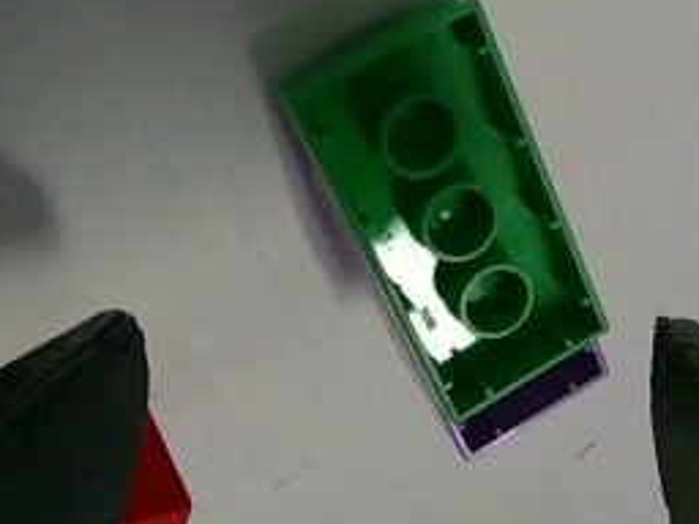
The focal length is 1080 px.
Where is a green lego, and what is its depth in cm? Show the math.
Location: (408, 118)
Endpoints: (363, 252), (540, 161)
Apparent span = √((540 − 363)² + (252 − 161)²) = 199 px
True span ≈ 3.1 cm
Distance from the camera = focal length × true span ÷ apparent span = 1080 × 3.1 ÷ 199 = 16.8 cm
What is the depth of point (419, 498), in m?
0.317
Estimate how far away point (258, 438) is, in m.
0.239
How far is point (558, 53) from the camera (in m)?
0.192
